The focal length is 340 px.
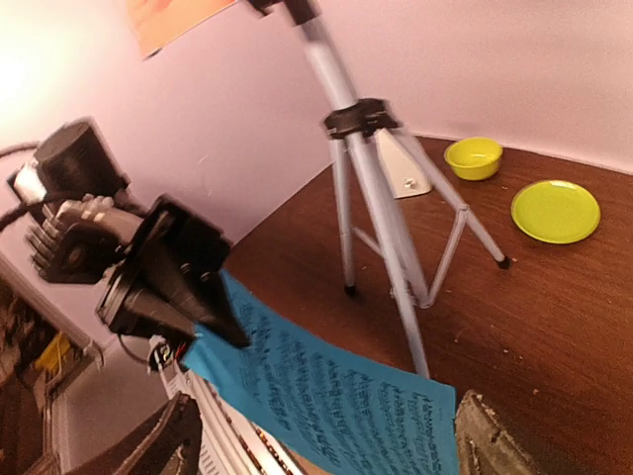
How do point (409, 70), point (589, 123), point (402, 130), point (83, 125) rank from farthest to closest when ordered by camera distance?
point (409, 70), point (589, 123), point (402, 130), point (83, 125)

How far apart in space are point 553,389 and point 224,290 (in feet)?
1.18

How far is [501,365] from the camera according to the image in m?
0.34

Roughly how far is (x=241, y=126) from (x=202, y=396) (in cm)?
62.8

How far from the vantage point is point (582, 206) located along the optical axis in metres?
0.42

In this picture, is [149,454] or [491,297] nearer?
[149,454]

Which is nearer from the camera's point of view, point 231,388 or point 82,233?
point 82,233

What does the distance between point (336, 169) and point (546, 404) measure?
13.80 inches

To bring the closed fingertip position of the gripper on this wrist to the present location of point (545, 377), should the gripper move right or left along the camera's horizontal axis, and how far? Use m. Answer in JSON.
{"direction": "right", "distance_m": 0.255}

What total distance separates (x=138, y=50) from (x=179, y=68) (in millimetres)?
109

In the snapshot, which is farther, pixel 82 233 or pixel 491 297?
pixel 491 297

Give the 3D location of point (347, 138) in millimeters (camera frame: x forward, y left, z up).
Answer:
(275, -22, 82)

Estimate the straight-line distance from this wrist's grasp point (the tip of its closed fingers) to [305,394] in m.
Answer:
0.09

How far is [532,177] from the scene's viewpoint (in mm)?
532

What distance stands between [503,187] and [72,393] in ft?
3.93

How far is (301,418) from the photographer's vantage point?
165mm

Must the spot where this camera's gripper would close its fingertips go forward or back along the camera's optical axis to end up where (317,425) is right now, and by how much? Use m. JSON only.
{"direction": "forward", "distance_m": 0.072}

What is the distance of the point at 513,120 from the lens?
0.61 metres

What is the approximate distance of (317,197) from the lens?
2.739ft

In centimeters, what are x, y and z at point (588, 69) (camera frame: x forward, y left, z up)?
(40.7, -46.8, 29.0)

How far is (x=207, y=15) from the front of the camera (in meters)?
0.21

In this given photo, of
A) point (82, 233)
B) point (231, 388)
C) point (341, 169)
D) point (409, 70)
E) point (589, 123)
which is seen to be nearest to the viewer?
point (82, 233)

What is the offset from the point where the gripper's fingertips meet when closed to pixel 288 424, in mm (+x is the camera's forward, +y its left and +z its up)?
(70, 20, -48)

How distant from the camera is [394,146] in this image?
0.61 meters

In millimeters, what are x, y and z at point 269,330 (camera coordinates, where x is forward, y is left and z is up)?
(203, 32, -59)

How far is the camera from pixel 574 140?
20.51 inches

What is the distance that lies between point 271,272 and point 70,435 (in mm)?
695
